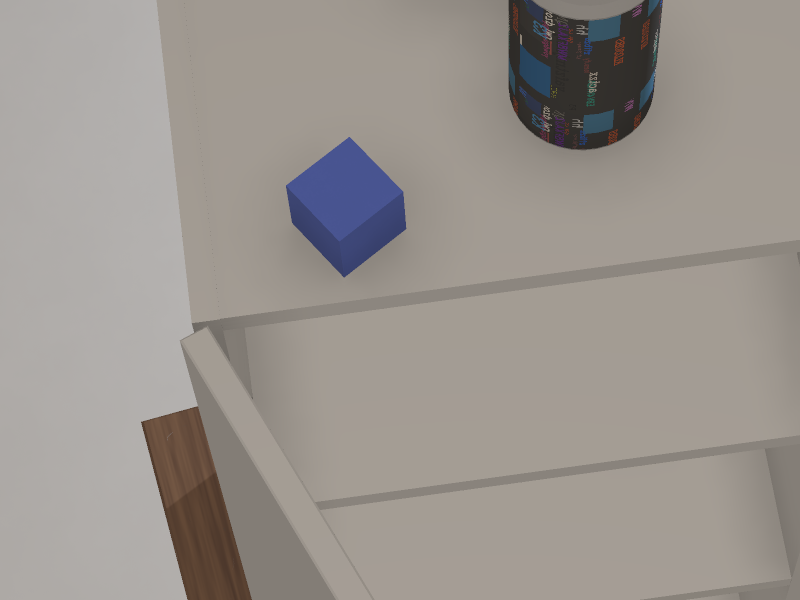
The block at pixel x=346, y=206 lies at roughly 1.1 m from the camera.
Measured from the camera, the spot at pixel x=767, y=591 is 1.7 m away.
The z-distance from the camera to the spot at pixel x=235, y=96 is 1.2 m.
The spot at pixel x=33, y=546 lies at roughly 2.5 m from the camera.
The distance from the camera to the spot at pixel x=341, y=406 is 1.4 m.
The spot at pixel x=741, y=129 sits 1.2 m from the camera.
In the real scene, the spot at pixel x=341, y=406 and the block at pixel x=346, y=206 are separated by 0.3 m, point to point.
